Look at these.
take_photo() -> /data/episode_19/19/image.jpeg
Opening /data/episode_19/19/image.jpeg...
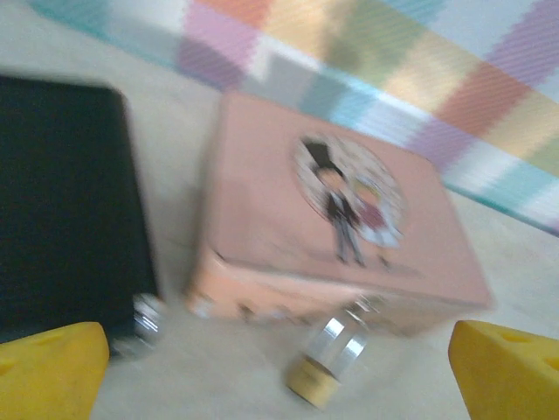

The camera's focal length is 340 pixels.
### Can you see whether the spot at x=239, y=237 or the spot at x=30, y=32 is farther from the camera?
The spot at x=30, y=32

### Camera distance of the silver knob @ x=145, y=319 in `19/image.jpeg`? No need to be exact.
18 cm

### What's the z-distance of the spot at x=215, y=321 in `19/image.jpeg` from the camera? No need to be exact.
27 cm

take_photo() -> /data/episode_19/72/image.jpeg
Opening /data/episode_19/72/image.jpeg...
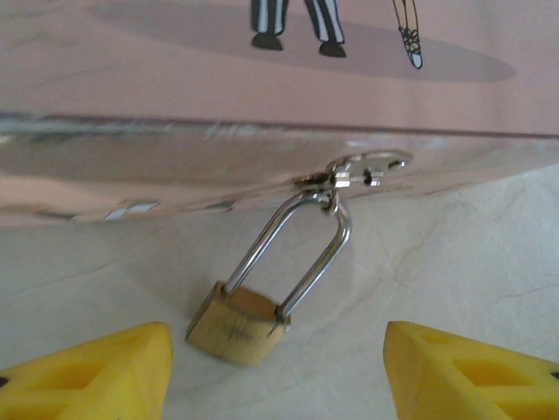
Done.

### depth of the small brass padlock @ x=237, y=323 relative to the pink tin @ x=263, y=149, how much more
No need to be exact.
5 cm

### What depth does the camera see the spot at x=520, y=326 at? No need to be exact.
20 cm

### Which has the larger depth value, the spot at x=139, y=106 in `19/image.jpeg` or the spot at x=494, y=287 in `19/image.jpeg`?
The spot at x=494, y=287 in `19/image.jpeg`

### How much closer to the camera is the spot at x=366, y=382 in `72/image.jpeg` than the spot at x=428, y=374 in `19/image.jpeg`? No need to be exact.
16 cm

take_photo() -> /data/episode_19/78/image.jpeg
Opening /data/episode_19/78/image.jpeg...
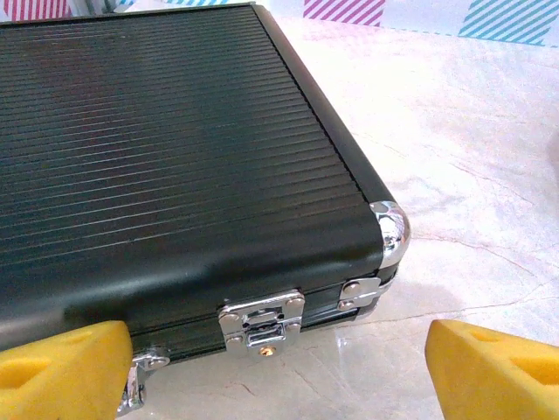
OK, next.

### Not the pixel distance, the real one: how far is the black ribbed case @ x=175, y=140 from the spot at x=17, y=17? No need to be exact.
35 cm

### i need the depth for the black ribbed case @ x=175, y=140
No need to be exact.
13 cm

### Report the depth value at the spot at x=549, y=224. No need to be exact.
20 cm

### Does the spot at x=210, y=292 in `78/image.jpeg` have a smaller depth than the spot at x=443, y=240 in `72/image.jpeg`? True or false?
True

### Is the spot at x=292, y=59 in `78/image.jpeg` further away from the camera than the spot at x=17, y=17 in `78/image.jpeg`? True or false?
False

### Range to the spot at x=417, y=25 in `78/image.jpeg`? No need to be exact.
37 cm

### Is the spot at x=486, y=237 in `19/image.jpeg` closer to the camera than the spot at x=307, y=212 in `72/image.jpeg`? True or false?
False

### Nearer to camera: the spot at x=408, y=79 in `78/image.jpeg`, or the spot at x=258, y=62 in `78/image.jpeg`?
The spot at x=258, y=62 in `78/image.jpeg`

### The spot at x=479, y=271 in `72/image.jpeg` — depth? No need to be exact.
19 cm

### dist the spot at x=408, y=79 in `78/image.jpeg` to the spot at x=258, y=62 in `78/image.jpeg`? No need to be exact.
18 cm

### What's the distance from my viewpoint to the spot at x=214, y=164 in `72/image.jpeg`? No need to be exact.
7 cm

